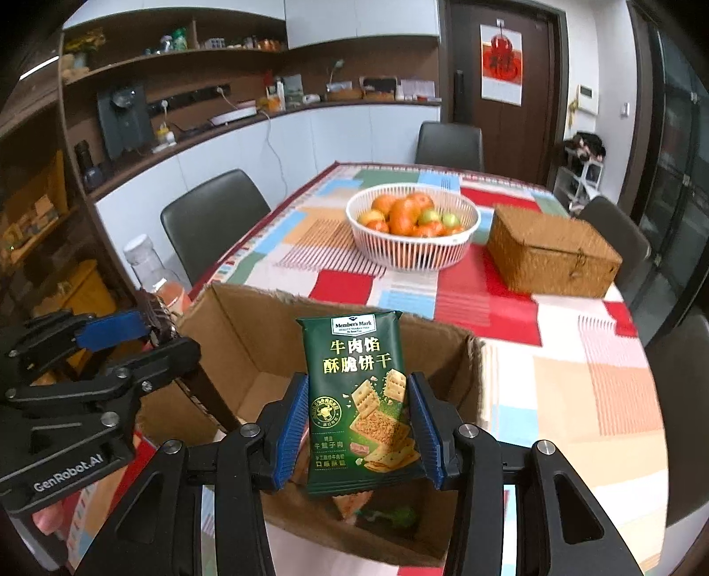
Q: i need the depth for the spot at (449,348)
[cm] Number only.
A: 18.8
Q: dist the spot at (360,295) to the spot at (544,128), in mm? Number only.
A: 2304
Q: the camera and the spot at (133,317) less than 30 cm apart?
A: yes
